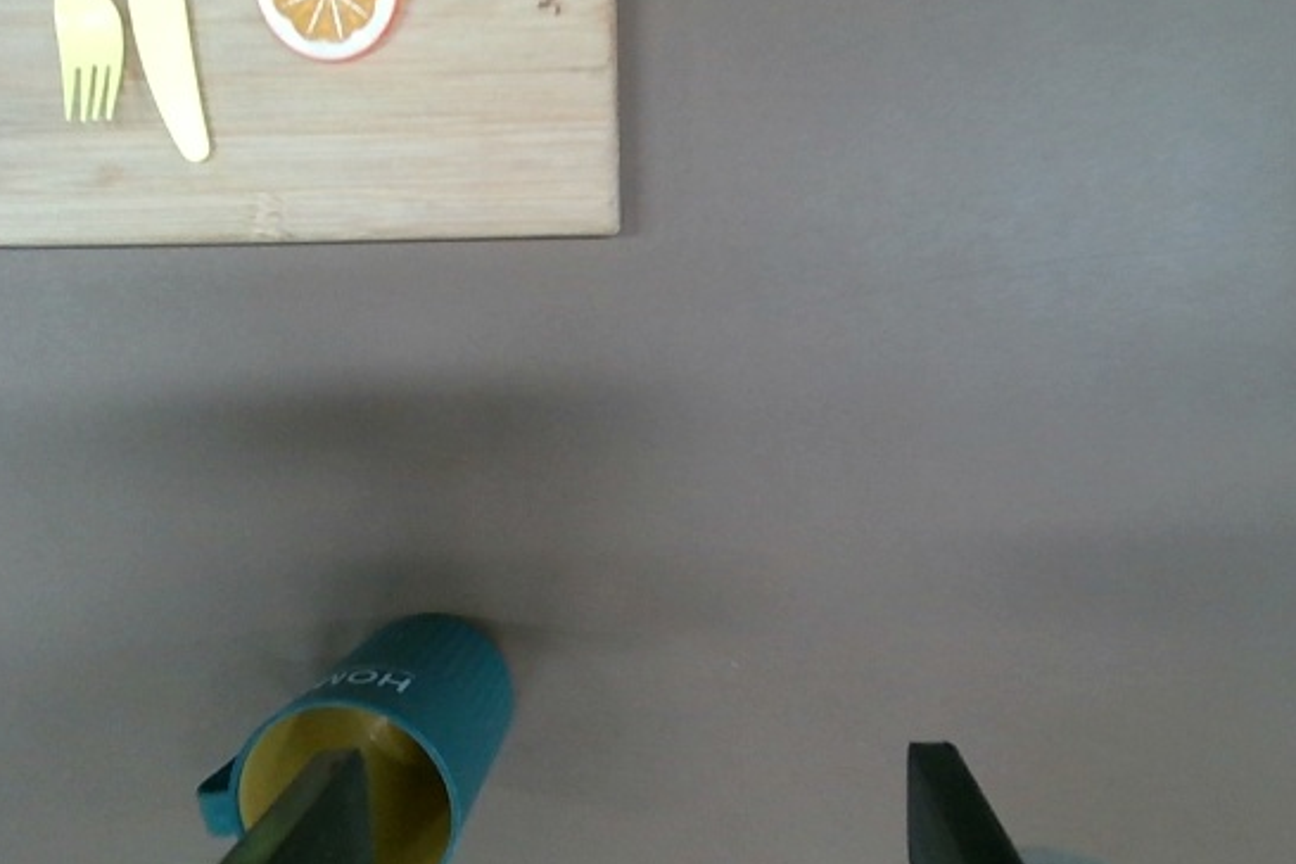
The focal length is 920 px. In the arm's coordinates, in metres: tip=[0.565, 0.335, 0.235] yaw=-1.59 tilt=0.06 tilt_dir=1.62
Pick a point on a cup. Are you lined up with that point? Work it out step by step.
Cup: pixel (388, 751)
Where the gripper would land: (699, 499)
Error right in the picture ≈ -0.131 m
Error up in the picture ≈ -0.103 m
Picture right, in the arm's axes = (cos(yaw), sin(yaw)) = (cos(-1.59), sin(-1.59)) = (-0.019, -1.000)
Picture up, in the arm's axes = (-sin(yaw), cos(yaw)) = (1.000, -0.019)
Move = error right × picture right + error up × picture up = -0.131 × (-0.019, -1.000) + (-0.103) × (1.000, -0.019) = (-0.101, 0.133) m
New position = tip + move = (0.565, 0.335) + (-0.101, 0.133) = (0.464, 0.468) m
Length of the move = √((-0.101)² + 0.133²) = 0.167 m
Lined up (within 0.02 m)? 0.167 ≥ 0.02, so no
